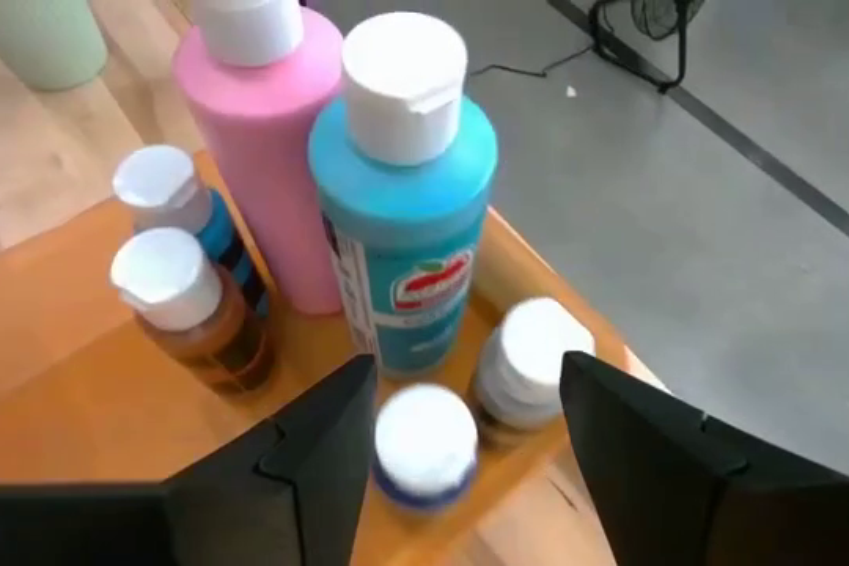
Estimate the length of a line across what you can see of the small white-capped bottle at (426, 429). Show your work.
Actual size ≈ 3.2 cm
Edges: (423, 510), (429, 384)
Size in pixels = √((429 - 423)² + (510 - 384)²) = 126 px
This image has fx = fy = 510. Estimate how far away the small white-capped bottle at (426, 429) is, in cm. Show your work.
Distance = focal length · actual size / size in pixels = 510 · 3.2 / 126 = 13.0 cm
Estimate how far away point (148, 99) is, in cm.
31.8
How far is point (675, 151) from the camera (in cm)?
147.2
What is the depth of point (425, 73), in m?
0.106
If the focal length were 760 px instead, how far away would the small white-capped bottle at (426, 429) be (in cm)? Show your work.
Distance = focal length · actual size / size in pixels = 760 · 3.2 / 126 = 19.3 cm
